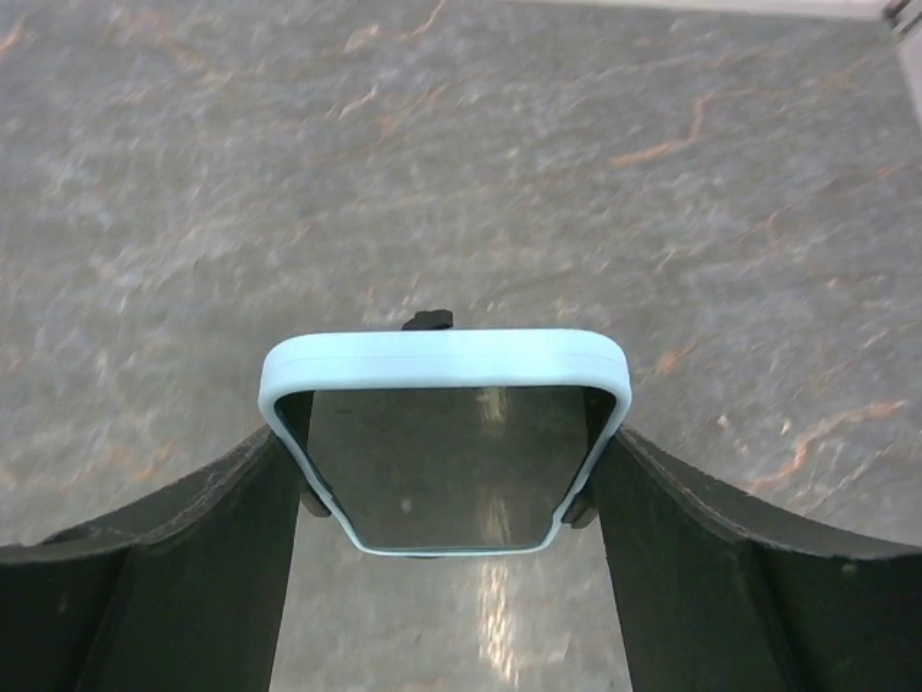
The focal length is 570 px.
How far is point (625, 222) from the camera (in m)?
0.438
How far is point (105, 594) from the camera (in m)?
0.061
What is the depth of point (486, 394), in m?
0.112
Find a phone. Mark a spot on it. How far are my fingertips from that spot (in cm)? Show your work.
Where the fingertips would meet: at (451, 426), depth ≈ 14.9 cm
Phone: at (447, 443), depth ≈ 13.1 cm
Ahead = object depth − fingertip depth = 13.1 − 14.9 = -1.8 cm
Right of the fingertips ≈ -0.1 cm
Down from the fingertips ≈ 0.1 cm
Distance = √(ahead² + right² + down²) = √((-1.8)² + (-0.1)² + 0.1²) = 1.8 cm
